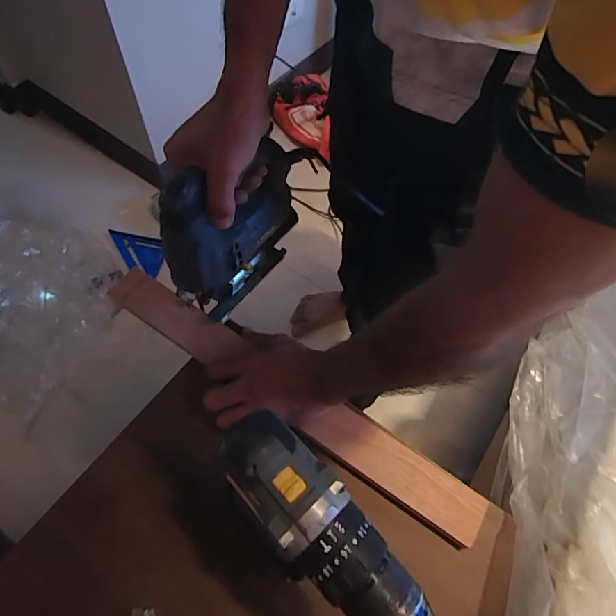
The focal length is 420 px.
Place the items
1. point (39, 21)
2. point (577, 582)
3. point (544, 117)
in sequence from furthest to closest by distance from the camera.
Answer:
point (39, 21) > point (577, 582) > point (544, 117)

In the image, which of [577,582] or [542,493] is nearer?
[577,582]

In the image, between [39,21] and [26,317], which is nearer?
[26,317]

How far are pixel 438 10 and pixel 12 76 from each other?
5.234ft

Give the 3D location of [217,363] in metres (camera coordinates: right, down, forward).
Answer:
(-0.101, 0.062, 0.465)

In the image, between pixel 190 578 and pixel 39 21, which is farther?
pixel 39 21

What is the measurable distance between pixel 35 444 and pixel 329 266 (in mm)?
863

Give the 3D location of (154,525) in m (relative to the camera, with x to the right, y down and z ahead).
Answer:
(-0.157, 0.222, 0.427)

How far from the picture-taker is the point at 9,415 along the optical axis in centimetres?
92.8

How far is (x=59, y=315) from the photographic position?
1.055m

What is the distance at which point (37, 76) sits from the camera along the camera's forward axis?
1.355 meters

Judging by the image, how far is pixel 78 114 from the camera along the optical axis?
143.7 cm

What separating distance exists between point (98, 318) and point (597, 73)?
1.094m

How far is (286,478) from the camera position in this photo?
0.822 feet

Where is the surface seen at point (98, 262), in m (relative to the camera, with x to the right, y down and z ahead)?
(-0.573, -0.125, 1.144)

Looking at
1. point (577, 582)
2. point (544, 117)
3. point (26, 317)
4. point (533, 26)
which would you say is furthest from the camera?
point (26, 317)

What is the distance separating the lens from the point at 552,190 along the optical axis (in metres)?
0.158

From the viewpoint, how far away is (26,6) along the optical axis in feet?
4.054

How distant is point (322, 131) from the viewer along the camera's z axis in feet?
4.494

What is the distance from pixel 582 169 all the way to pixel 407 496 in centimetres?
37.4

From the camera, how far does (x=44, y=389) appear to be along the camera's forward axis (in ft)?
3.199

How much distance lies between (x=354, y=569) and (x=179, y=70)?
106.6cm

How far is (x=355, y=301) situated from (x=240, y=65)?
0.357m
